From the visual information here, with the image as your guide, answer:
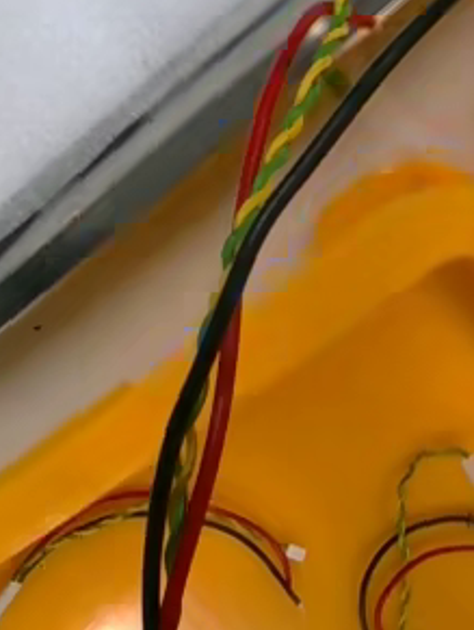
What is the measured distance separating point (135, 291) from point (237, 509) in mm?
75

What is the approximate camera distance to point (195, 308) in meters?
0.25

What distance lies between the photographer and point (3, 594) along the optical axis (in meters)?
0.28

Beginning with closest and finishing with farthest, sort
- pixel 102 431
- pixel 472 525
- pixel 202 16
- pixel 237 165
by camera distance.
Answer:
1. pixel 102 431
2. pixel 202 16
3. pixel 237 165
4. pixel 472 525

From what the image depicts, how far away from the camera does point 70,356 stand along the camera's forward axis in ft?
0.83

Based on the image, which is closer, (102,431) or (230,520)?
(102,431)

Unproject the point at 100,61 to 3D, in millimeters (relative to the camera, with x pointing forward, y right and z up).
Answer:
(214, -35, 65)

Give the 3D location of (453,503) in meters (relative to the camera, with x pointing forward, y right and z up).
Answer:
(0.258, 0.063, -0.055)

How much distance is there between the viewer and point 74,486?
0.19 metres

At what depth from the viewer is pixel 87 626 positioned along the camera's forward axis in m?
0.28

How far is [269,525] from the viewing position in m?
0.27

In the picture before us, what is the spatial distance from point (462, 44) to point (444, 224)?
0.246 feet

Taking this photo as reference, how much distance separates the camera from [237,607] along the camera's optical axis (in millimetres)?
276

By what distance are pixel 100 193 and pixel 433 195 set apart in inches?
3.18

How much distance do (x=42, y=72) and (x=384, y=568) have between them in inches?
6.94

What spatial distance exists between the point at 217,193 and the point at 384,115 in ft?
0.16

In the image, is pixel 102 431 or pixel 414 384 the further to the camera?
pixel 414 384

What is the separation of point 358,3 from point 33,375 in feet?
0.47

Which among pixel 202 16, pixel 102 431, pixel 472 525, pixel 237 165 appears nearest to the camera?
pixel 102 431

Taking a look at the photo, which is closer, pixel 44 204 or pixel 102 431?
pixel 102 431

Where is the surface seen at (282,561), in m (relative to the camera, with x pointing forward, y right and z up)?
(0.266, 0.014, -0.076)

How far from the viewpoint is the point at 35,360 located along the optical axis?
25.5cm

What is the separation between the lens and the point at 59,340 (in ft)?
0.83
